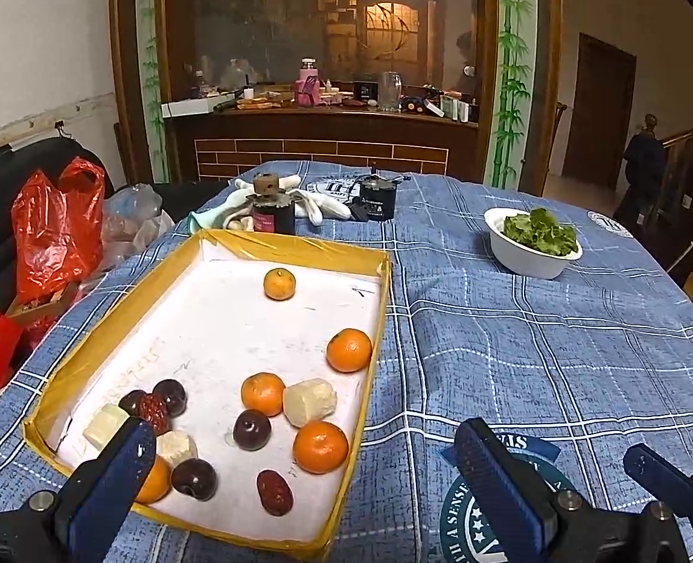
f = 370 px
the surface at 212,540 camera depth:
0.167m
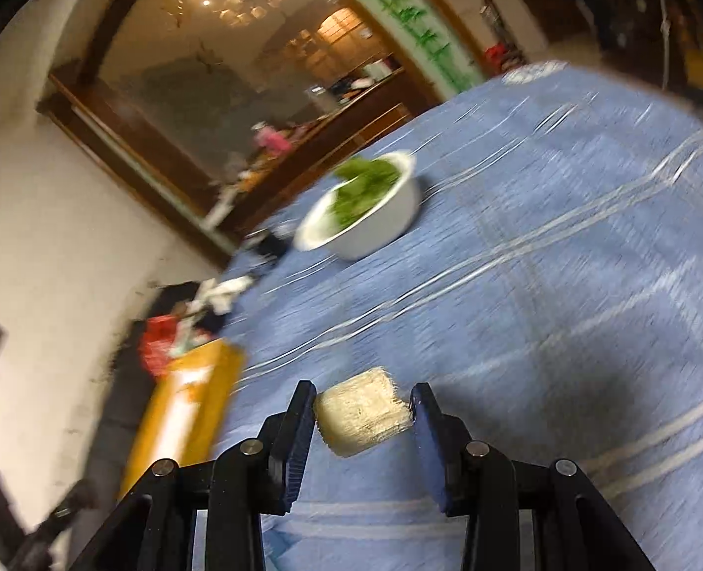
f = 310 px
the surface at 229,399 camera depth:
0.319m
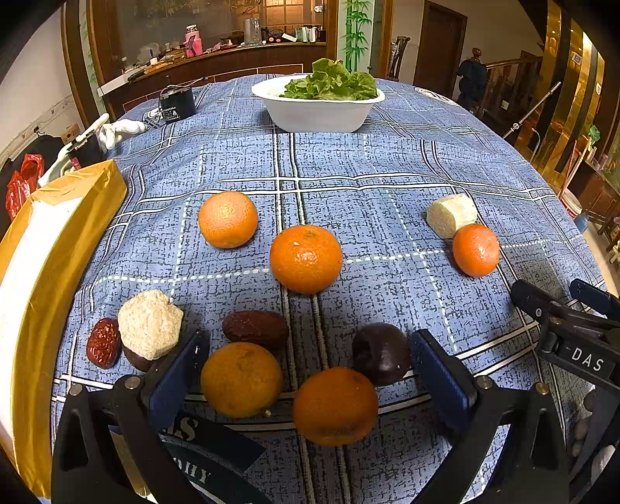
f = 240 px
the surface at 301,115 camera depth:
0.198m
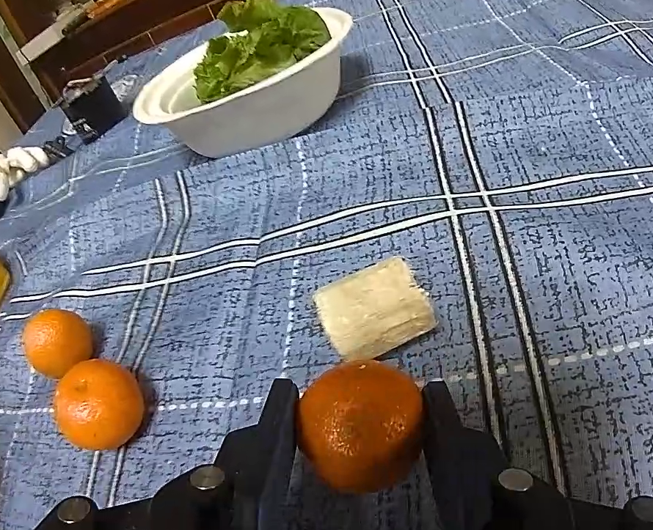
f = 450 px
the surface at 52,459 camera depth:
0.162m
